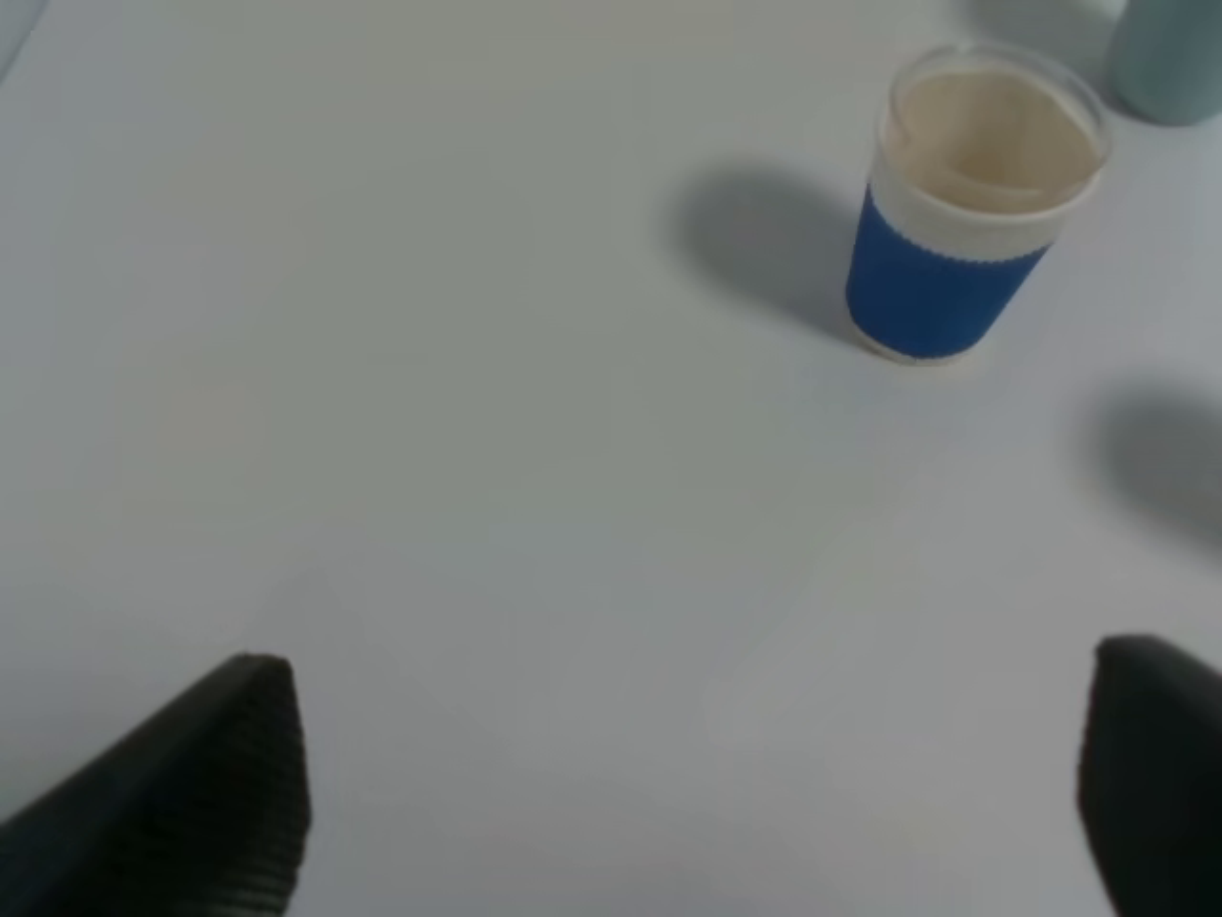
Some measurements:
true width of the blue-sleeved cup	6 centimeters
length (the blue-sleeved cup)	11 centimeters
depth to the blue-sleeved cup	38 centimeters
